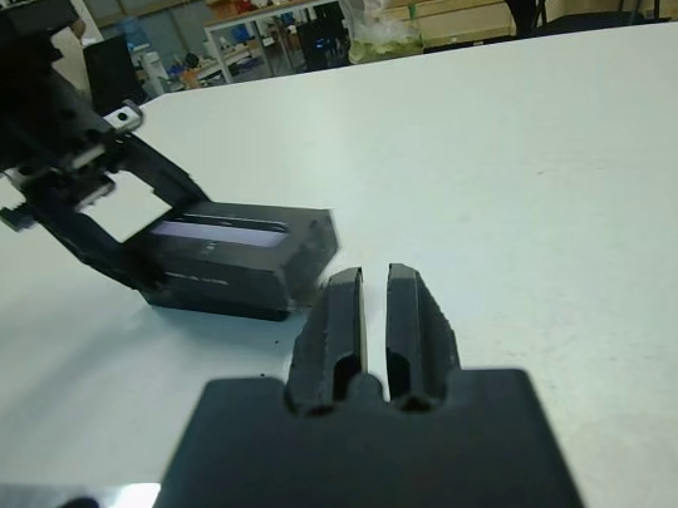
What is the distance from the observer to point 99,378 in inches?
8.46

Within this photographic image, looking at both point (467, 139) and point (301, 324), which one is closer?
point (301, 324)

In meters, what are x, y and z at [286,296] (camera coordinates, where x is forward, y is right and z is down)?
(0.194, -0.027, 0.022)

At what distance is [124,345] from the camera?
0.764 feet

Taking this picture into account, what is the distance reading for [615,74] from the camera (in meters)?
0.368

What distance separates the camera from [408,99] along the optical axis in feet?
1.539

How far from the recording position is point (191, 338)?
0.221 metres

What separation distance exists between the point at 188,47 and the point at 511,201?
17.077ft

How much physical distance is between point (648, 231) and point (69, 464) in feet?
1.018

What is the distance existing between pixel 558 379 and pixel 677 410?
3.9cm

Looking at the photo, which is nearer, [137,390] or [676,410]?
[676,410]

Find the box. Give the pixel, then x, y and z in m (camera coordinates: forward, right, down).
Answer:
[232, 262], at (0.199, -0.054, 0.005)

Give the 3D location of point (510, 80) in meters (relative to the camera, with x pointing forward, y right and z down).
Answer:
(0.428, 0.196, -0.197)

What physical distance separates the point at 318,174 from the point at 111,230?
0.206 m

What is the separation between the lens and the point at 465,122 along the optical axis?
14.54 inches

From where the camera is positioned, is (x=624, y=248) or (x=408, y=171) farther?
(x=408, y=171)

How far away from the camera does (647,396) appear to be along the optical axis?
0.122 metres

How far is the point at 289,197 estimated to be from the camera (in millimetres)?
339
